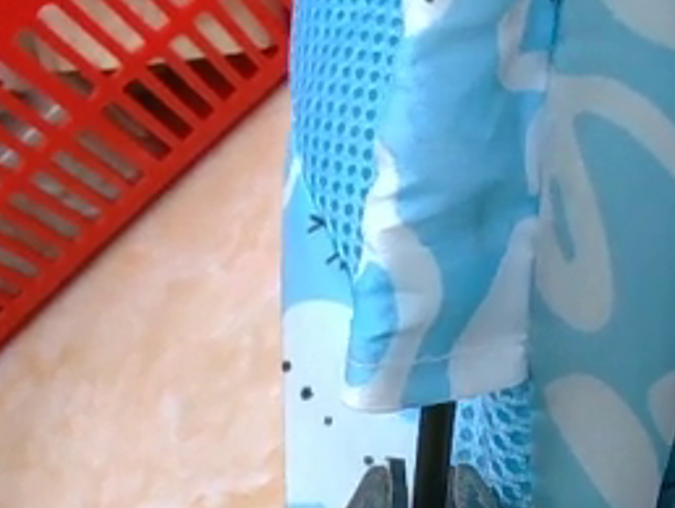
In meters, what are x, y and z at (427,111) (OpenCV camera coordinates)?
(0.010, -0.015, 0.108)

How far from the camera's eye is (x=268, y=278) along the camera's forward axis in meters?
0.444

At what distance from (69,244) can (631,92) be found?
0.430 metres

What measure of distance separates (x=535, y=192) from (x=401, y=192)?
17 mm

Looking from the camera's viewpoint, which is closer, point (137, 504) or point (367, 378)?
point (367, 378)

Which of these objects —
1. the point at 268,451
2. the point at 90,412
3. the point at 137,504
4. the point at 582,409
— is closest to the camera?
the point at 582,409

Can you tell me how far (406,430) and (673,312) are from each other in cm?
5.6

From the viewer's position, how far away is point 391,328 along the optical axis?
11.2cm

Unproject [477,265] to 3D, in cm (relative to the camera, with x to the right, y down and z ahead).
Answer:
(1.6, 0.1, 11.5)

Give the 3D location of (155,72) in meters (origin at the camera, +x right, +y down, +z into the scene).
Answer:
(-0.080, -0.081, 0.483)

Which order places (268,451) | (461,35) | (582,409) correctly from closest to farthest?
(461,35) → (582,409) → (268,451)

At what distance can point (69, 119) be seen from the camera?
0.473 m

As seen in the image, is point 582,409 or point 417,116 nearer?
point 417,116

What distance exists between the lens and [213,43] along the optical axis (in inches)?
18.80

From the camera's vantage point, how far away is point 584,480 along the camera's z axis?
0.132 meters

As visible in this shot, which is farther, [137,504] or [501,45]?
[137,504]

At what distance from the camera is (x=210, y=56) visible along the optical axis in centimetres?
47.9

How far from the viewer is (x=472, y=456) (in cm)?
13.4

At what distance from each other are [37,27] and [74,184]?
0.262 ft

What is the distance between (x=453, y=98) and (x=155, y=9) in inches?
14.70

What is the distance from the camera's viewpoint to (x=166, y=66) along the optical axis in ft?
1.593

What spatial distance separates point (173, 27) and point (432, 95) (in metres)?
0.373

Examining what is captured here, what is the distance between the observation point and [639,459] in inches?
5.36
